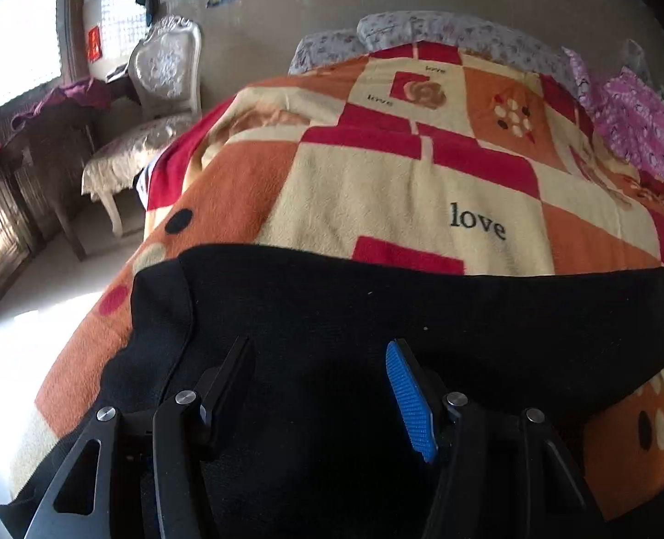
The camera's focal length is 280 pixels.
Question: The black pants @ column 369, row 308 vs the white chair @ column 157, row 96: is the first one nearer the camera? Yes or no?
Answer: Yes

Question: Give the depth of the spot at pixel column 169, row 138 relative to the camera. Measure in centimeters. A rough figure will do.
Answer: 86

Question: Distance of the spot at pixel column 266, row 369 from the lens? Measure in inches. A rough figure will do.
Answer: 5

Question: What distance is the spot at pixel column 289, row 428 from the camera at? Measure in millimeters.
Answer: 113

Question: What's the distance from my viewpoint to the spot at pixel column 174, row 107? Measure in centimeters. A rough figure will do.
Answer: 108

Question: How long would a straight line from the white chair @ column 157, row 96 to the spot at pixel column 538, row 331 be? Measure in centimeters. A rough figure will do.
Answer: 162

